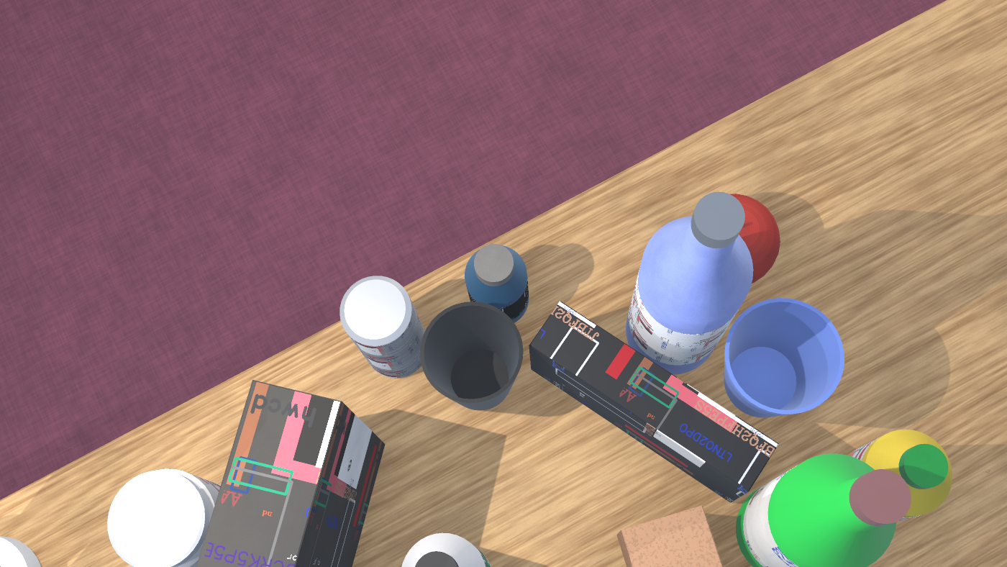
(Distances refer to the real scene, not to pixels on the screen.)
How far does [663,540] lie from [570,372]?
0.466 feet

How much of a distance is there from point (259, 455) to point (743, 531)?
378 millimetres

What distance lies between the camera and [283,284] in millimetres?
1753

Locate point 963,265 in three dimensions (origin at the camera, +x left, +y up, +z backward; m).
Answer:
(-0.384, 0.015, -1.011)

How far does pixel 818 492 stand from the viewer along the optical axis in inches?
29.41

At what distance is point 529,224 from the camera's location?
103.6cm

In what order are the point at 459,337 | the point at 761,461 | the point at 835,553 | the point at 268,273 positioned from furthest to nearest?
the point at 268,273
the point at 459,337
the point at 761,461
the point at 835,553

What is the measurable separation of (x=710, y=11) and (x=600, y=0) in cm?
16.7

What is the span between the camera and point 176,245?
1.775 m

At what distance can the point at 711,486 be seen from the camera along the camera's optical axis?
37.52 inches

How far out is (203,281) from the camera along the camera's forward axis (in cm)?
175.9

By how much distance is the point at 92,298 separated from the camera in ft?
5.770

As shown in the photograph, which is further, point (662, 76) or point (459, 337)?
point (662, 76)

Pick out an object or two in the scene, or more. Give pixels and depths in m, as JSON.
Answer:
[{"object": "bottle", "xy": [690, 285], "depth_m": 0.789}, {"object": "cup", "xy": [472, 354], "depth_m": 1.004}]

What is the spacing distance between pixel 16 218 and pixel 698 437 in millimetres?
1271

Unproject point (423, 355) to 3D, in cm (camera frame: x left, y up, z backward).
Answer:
(6.0, -5.3, -90.1)

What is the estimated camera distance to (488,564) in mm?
915

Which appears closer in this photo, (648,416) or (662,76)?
(648,416)
